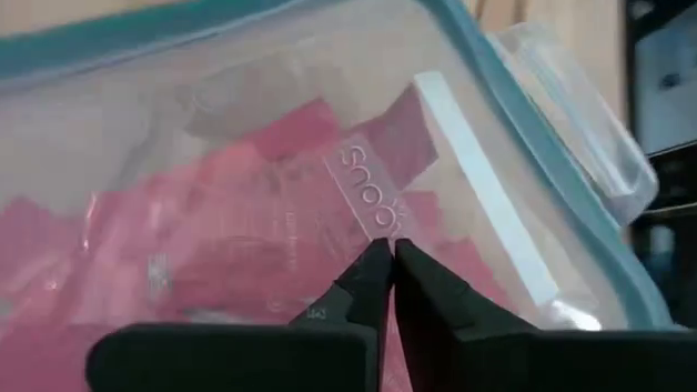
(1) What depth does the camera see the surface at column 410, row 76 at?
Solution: 18.7 cm.
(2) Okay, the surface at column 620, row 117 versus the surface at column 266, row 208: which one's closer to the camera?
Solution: The surface at column 266, row 208.
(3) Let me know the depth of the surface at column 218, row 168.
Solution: 15.3 cm.
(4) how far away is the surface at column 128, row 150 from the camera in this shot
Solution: 15.3 cm.
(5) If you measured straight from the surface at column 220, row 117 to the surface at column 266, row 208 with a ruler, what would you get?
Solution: 4.9 cm.
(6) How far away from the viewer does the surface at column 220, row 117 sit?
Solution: 16.4 cm.
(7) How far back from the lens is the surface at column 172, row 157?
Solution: 15.5 cm.
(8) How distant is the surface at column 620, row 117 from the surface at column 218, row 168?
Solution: 22.7 cm.
